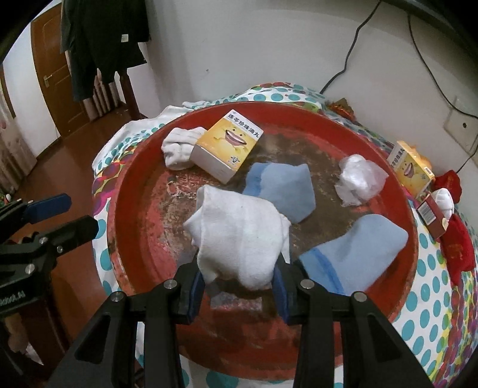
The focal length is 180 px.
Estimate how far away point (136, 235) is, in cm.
15.3
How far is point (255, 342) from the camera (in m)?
0.107
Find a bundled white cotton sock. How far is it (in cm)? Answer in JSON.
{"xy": [239, 233], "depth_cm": 9.7}
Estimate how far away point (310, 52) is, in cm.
29.3
